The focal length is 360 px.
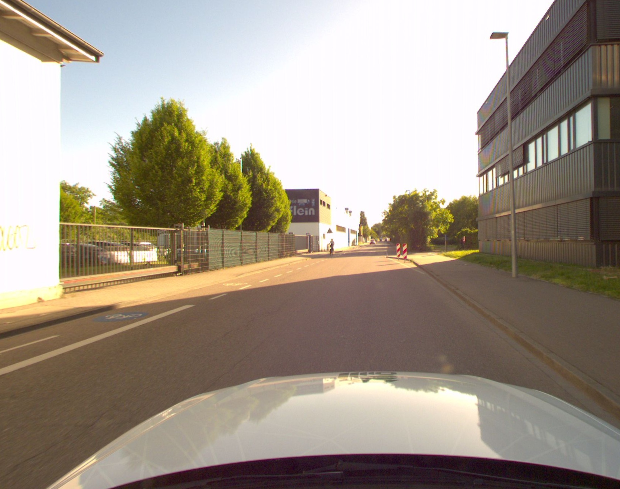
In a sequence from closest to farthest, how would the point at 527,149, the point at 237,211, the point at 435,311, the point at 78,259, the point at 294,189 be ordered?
1. the point at 435,311
2. the point at 78,259
3. the point at 527,149
4. the point at 237,211
5. the point at 294,189

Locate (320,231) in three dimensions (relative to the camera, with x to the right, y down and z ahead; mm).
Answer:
(1614, -1727, 47838)

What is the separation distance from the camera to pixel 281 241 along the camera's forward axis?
30.5 metres

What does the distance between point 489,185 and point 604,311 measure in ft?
68.1

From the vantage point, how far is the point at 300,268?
21201 millimetres

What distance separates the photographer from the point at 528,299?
7.74m

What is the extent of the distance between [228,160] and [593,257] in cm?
1930

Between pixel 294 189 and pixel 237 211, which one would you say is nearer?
pixel 237 211

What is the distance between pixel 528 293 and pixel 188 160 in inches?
585

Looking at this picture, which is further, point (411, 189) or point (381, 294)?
point (411, 189)

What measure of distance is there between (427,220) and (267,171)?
24.9 meters

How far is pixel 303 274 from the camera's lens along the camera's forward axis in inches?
671

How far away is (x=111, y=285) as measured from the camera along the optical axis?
14.1 metres

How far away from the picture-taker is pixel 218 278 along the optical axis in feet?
52.7

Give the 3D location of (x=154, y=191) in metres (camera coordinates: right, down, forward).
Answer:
(-6.35, -2.22, 16.16)

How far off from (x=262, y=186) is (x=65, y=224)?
16.2 meters

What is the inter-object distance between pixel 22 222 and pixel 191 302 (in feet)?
13.6

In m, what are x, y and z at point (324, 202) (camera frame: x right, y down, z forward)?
(2.36, -5.93, 51.90)

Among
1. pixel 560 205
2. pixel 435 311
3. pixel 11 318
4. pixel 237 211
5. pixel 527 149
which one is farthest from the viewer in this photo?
pixel 237 211

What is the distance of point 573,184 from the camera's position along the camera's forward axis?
12.8m

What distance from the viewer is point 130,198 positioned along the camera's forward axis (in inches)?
650

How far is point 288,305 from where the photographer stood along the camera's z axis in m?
8.84

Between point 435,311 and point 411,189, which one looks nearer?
point 435,311
